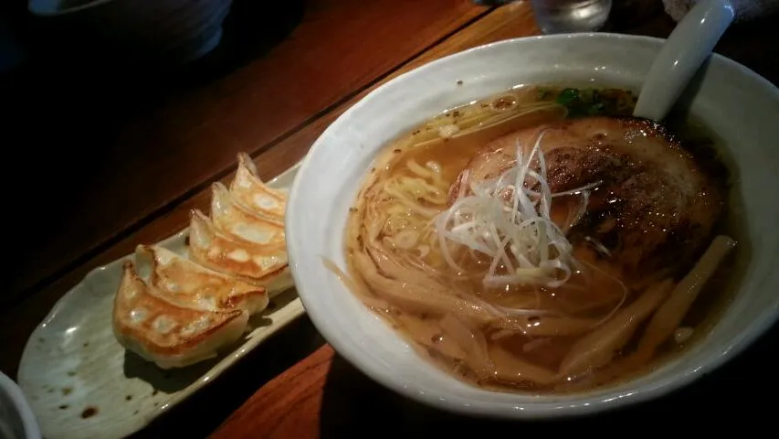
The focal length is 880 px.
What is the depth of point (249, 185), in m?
0.516
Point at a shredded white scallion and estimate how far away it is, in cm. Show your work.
Position in the image: (511, 226)
Edges: (471, 184), (563, 283)
Apparent span = sqrt((563 - 471)**2 + (283 - 184)**2) = 135 px
Actual span ~ 6.0 cm
Distance = focal length * actual span / apparent span = 880 * 6.0 / 135 = 39.1 cm
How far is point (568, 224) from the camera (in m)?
0.389
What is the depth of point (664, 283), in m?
0.360
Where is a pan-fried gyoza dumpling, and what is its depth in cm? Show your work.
Position in the image: (170, 325)
Edges: (113, 308), (233, 342)
Apparent span = sqrt((233 - 113)**2 + (342 - 308)**2) = 125 px
Actual span ~ 6.2 cm
Distance = focal length * actual span / apparent span = 880 * 6.2 / 125 = 43.6 cm
